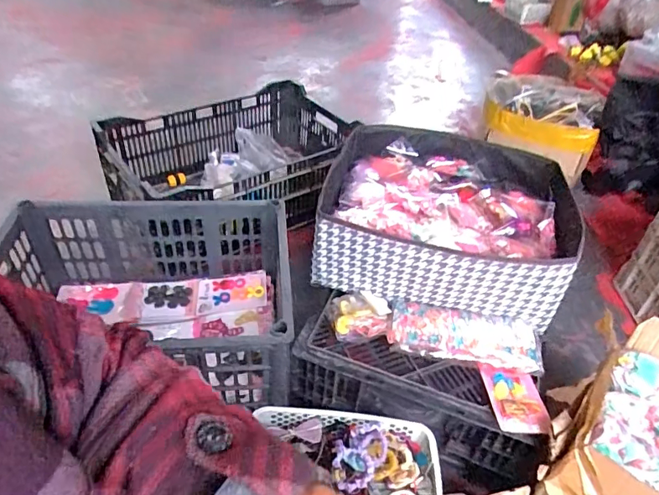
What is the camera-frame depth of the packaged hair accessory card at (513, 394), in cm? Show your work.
Edge pixels: (477, 364), (550, 431)
Actual size across the view ~ 14.4 cm
Size in pixels = sqrt((550 - 477)**2 + (431 - 364)**2) = 99 px
Focal length ~ 480 px
Depth = focal length * actual size / size in pixels = 480 * 14.4 / 99 = 69.8 cm
